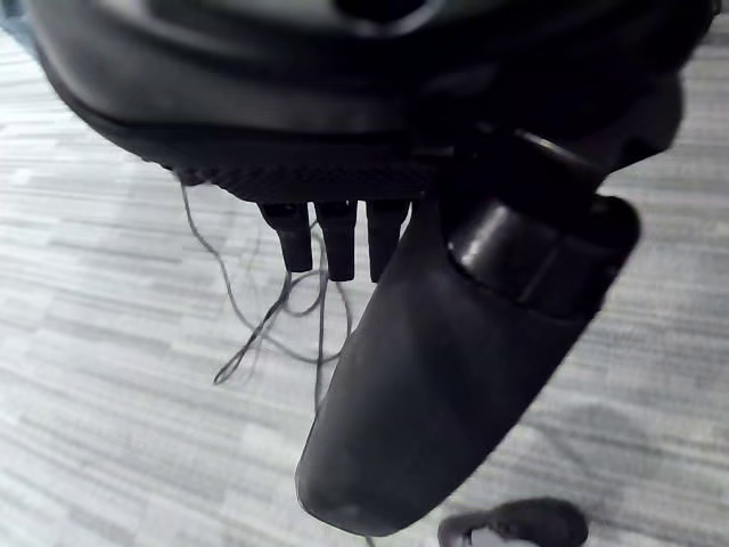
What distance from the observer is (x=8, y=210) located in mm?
1081

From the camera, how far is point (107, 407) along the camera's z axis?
74.7 centimetres

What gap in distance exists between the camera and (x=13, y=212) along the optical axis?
42.30 inches

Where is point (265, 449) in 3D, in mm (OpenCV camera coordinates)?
(-217, 301, 641)

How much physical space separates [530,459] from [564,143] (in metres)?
0.531

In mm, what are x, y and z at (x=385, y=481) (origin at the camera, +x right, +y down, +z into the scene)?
(1, 52, 92)

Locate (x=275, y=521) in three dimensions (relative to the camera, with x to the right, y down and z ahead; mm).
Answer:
(-185, 404, 594)

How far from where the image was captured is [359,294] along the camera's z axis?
0.708 metres

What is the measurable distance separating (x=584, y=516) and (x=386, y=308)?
54.2 centimetres

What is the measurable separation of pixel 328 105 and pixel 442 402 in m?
0.056

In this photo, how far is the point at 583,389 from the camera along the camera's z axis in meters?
0.500

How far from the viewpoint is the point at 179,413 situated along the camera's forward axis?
2.312 feet

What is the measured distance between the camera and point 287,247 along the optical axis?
0.500 feet

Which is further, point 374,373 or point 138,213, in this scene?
point 138,213

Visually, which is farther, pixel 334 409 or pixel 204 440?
pixel 204 440

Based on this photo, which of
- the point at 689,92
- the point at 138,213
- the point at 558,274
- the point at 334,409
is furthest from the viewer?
the point at 138,213

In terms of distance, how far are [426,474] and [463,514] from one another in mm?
490

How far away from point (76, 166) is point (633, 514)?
1.597 metres

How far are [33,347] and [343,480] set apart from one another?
3.813 ft

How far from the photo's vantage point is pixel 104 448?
28.13 inches

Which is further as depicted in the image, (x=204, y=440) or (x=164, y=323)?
(x=164, y=323)

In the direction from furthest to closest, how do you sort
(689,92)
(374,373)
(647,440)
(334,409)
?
(689,92), (647,440), (334,409), (374,373)

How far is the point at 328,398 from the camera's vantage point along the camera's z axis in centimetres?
10.3
